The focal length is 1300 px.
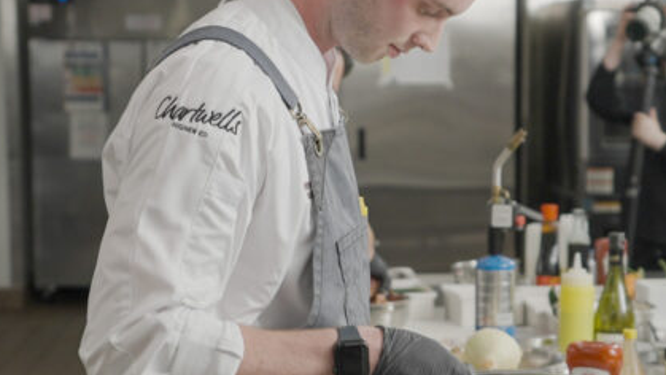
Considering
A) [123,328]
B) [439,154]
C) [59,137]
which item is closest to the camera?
[123,328]

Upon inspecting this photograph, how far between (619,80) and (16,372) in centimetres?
336

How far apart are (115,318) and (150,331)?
48 mm

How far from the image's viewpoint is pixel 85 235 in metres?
8.78

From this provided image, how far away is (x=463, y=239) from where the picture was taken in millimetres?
7444

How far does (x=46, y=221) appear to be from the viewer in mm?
8755

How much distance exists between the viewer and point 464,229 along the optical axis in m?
7.42

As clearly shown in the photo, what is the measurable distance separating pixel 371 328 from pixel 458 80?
227 inches

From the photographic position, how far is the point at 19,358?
23.1ft

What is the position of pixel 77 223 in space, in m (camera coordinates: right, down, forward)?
(-1.70, 0.24, 8.77)

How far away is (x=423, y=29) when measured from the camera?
1672mm

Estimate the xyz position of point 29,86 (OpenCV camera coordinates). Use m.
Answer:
(-2.00, -0.66, 8.74)

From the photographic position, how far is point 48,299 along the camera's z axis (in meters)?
8.91

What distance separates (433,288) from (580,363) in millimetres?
1498

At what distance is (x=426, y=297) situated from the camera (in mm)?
3340

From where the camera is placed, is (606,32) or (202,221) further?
(606,32)

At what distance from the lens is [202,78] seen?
1.46 meters

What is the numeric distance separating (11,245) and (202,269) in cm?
763

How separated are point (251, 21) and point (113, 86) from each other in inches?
286

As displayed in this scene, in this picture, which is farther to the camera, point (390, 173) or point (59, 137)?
point (59, 137)

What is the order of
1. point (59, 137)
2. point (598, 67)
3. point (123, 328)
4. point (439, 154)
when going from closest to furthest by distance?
1. point (123, 328)
2. point (598, 67)
3. point (439, 154)
4. point (59, 137)

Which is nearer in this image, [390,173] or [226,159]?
[226,159]

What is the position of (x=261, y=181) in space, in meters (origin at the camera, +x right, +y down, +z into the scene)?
(-0.08, -0.01, 1.49)
